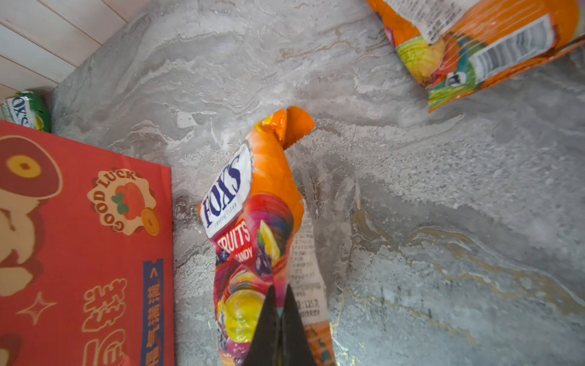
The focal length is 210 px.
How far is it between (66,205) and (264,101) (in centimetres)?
17.1

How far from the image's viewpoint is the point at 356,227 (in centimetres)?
15.3

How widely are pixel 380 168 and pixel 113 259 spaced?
0.214 meters

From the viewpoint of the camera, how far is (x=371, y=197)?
15.2cm

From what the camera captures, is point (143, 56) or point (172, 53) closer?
point (172, 53)

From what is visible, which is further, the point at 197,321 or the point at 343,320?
the point at 197,321

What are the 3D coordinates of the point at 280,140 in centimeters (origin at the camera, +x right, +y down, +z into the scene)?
(0.1, -1.8, 10.0)

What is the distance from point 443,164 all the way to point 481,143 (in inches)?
0.94

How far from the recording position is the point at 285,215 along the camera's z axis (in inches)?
3.37

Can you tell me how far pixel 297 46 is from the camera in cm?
19.7

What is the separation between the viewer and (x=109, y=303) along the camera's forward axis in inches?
5.87

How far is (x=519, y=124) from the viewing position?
12.6 centimetres

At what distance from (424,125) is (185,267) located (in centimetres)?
24.3

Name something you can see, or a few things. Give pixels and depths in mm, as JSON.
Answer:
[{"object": "bag", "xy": [79, 237], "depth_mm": 143}]

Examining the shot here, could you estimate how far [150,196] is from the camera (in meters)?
0.206

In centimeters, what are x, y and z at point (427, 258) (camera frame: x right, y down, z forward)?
(9.8, 4.9, 13.3)

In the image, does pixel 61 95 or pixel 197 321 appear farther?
pixel 61 95

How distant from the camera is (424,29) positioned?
0.442 feet
